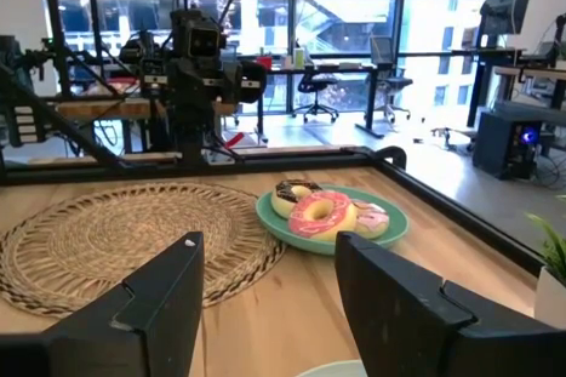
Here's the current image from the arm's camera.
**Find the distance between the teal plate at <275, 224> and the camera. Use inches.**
About 20.5 in from the camera.

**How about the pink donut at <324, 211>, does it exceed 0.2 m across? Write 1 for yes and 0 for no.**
0

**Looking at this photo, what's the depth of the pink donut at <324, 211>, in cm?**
Close to 49.7 cm.

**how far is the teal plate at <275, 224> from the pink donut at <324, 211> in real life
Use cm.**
I'd say 6.6 cm.

